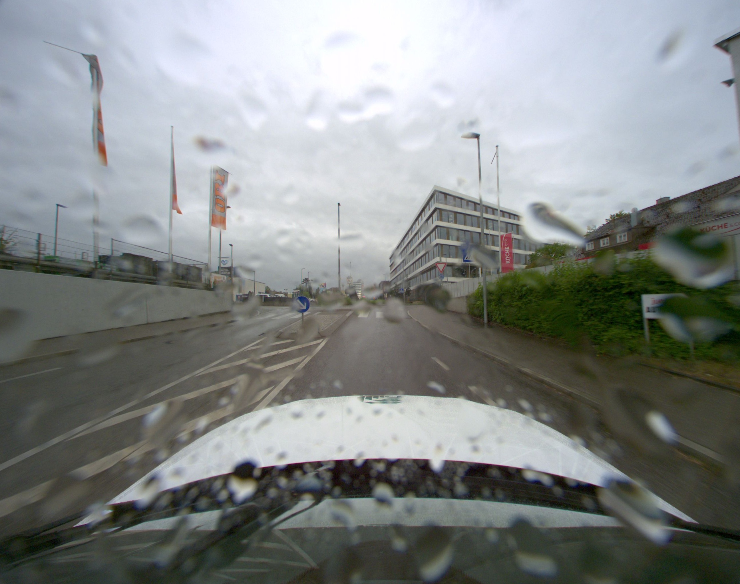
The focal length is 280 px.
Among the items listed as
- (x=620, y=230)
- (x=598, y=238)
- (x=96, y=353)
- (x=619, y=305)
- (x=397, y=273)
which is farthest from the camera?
(x=397, y=273)

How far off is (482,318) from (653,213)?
3014cm

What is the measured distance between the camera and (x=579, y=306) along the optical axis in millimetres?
6632

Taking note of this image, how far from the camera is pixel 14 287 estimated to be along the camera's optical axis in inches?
301

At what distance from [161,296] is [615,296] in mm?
16898

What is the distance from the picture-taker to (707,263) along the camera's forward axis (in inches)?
228

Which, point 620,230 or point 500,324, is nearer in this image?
point 500,324

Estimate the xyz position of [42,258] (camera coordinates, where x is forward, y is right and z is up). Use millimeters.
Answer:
(8949, -10755, 1006)

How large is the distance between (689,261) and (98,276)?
17859mm

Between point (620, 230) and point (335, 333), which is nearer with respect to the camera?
point (335, 333)

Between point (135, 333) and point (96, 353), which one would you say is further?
point (135, 333)

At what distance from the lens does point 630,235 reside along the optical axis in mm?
24135

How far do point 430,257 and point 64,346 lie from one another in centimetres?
1189

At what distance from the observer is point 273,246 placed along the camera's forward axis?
951 cm

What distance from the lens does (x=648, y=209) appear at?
30406mm

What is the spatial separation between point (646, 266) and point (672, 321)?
1135mm

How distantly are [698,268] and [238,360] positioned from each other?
33.0 ft

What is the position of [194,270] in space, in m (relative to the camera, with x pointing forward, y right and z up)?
(17.27, -11.29, 1.21)

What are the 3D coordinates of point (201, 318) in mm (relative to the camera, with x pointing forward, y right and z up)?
(15362, -9640, -1560)

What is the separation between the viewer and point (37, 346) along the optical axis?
7.19m

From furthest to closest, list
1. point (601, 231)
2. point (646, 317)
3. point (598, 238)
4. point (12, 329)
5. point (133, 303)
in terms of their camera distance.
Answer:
1. point (601, 231)
2. point (598, 238)
3. point (133, 303)
4. point (12, 329)
5. point (646, 317)

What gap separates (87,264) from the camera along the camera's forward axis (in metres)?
10.5

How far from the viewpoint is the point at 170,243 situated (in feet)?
48.1
